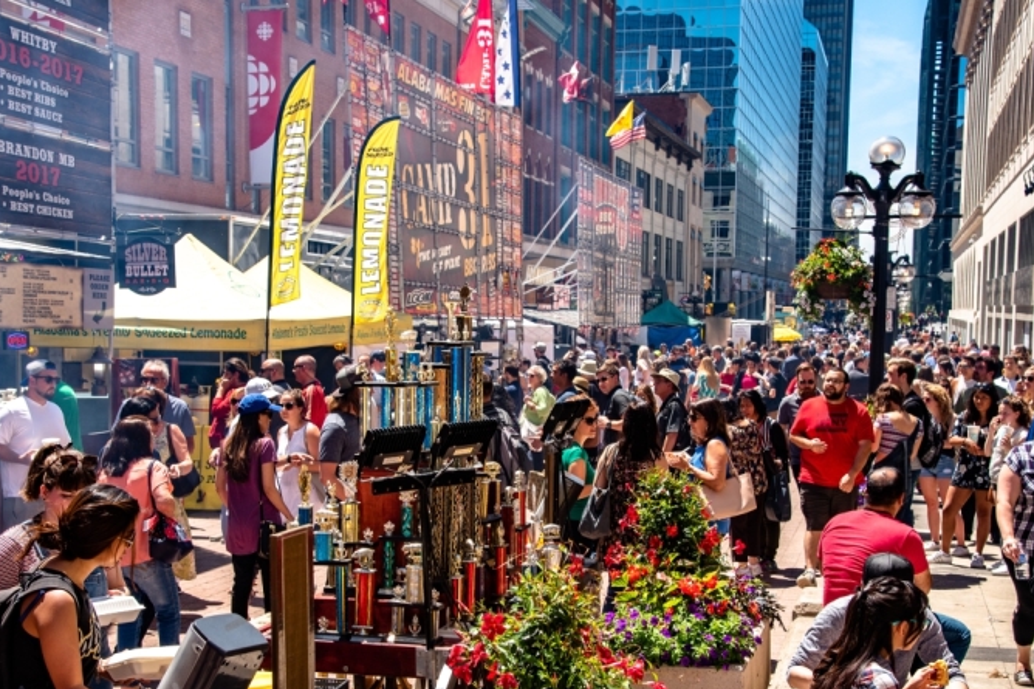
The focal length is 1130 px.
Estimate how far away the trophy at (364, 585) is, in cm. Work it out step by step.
Edges: (364, 547), (365, 634)
True size: about 39.5 cm
Size in pixels = sqrt((365 - 364)^2 + (634 - 547)^2) = 87 px
Distance from the camera = focal length * true size / size in pixels = 1130 * 39.5 / 87 = 513.0 cm
